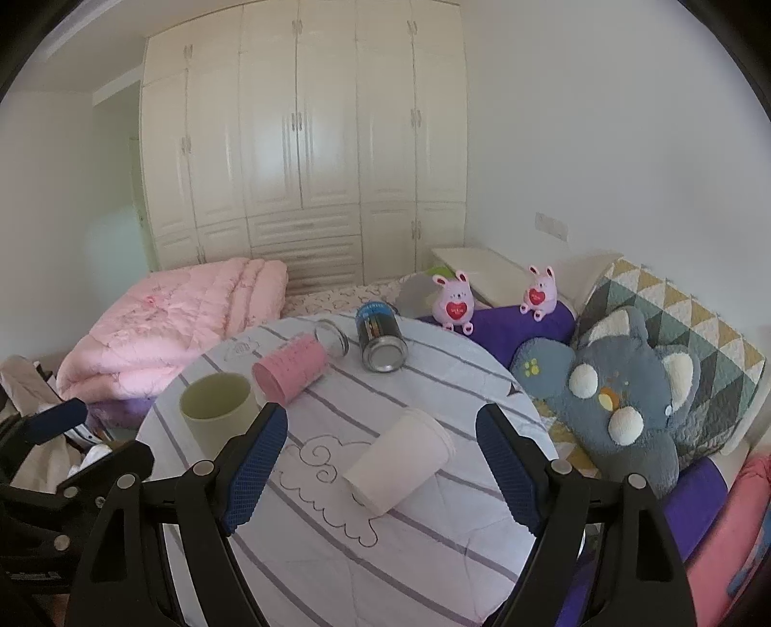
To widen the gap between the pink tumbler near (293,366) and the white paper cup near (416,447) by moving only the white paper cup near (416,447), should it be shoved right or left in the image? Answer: right
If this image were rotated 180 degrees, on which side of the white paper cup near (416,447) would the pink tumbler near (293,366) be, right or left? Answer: right
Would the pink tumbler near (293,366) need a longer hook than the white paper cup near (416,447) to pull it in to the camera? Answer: yes
